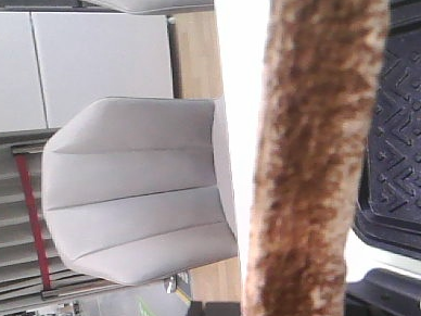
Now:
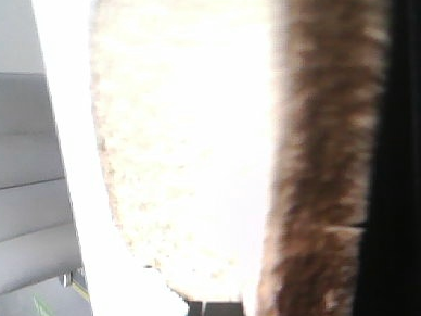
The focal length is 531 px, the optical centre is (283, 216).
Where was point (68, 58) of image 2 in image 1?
[254, 85]
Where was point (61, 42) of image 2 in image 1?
[248, 75]
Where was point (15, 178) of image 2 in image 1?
[155, 187]
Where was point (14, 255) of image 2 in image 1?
[152, 251]
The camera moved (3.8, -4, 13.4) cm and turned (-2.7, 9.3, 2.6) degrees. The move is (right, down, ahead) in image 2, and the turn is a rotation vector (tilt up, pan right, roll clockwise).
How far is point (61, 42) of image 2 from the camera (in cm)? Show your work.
In image 1: (248, 75)
Lens distortion: small
With the camera's turn undone = (248, 75) rotated by (2.7, -9.3, -2.6) degrees = (151, 48)
Shift in x = 151 − 61 = 90 px
Pixels from centre = 151 − 283 = -132 px
Depth = (focal length × move right − pixels from centre × move ahead) ÷ shift = (531 × 3.8 − (-132) × 13.4) ÷ 90 = (2017.8 − (-1768.8)) ÷ 90 = 3786.6 ÷ 90 = 42.1 cm
